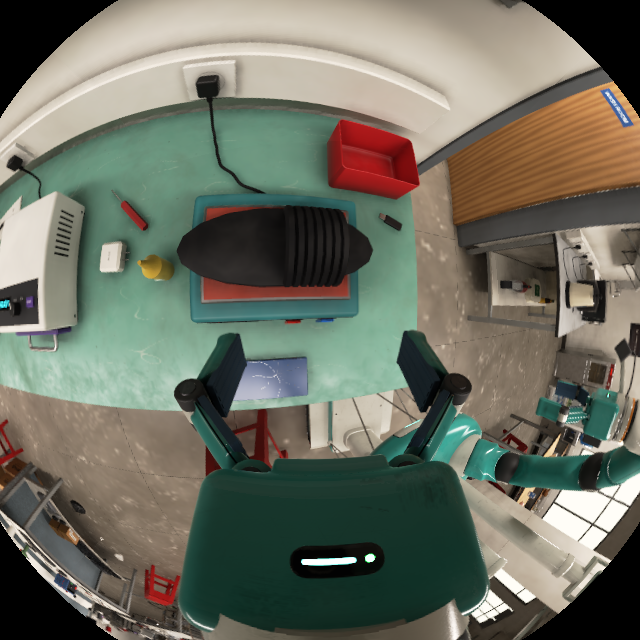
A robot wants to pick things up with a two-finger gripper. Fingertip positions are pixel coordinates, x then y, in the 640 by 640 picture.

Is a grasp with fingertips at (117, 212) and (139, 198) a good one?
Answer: Yes

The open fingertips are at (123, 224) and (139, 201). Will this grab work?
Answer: Yes

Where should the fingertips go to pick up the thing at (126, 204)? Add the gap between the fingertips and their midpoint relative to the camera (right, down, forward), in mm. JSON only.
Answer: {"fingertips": [[128, 224], [141, 208]], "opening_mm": 39, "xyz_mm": [-336, -188, 287]}

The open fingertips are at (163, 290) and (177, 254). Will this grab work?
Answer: No

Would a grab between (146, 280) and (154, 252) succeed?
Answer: Yes

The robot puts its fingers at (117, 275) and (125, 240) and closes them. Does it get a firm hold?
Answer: Yes

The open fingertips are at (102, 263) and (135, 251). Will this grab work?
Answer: Yes

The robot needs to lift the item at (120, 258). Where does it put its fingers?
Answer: [[101, 273], [135, 247]]

